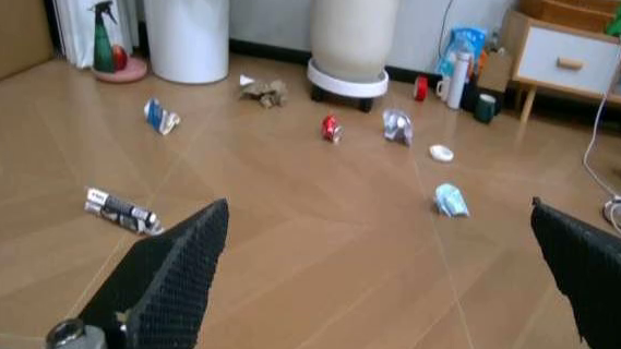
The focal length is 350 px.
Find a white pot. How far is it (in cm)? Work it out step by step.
Position in the image: (186, 5)
Edges: (145, 11), (228, 11)
Apparent size = 228 − 145 = 83 px
Physical size ≈ 34.0 cm
Depth = focal length × physical size / apparent size = 350 × 34.0 / 83 = 143.4 cm
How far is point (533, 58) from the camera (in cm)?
169.4
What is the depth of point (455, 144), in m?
1.508
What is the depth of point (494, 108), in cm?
180.2
